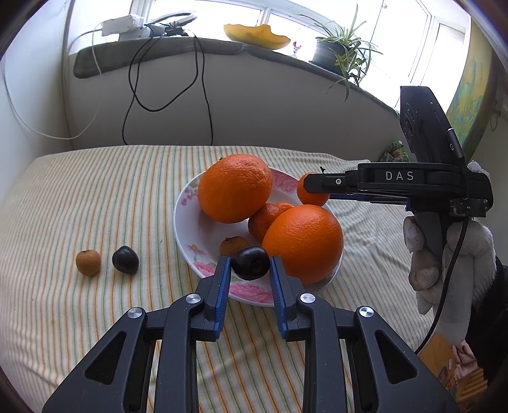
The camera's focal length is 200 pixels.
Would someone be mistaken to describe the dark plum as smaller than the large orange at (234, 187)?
no
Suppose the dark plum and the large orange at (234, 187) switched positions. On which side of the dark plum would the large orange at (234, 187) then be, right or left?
left
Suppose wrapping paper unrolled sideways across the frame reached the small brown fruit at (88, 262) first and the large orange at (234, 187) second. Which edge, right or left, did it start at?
left
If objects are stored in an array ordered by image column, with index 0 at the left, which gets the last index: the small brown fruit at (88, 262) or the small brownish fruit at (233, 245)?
the small brownish fruit
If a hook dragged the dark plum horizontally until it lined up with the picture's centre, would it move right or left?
right
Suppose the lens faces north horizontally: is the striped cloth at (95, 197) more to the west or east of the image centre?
west
